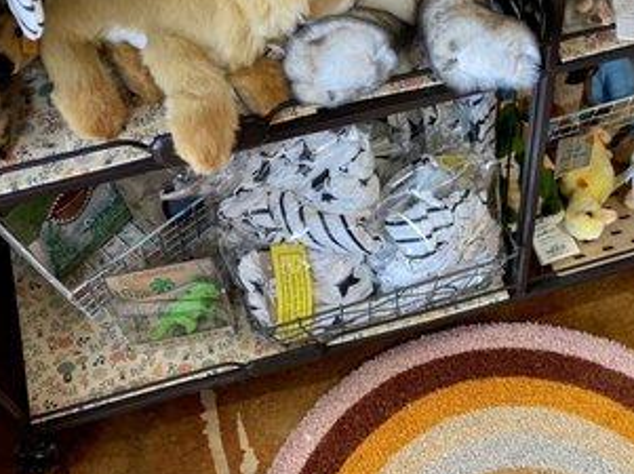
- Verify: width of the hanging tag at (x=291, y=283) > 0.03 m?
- yes
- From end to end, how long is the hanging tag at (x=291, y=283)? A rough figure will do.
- approx. 0.1 m
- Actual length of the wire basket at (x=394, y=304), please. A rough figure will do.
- approx. 0.4 m
